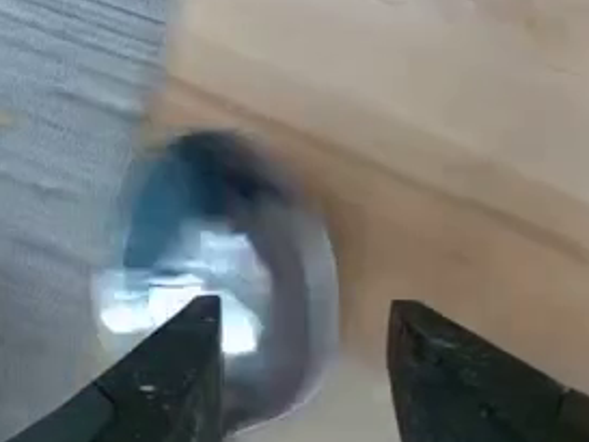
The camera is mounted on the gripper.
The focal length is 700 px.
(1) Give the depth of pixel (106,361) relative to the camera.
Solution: It's roughly 137 mm from the lens.
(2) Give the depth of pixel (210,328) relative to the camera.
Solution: It's roughly 93 mm from the lens.
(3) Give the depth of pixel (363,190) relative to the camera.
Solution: It's roughly 117 mm from the lens.
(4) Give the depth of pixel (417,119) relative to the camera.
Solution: It's roughly 112 mm from the lens.
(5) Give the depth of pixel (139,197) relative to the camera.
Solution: It's roughly 122 mm from the lens.
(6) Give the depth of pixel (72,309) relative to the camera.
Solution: It's roughly 136 mm from the lens.
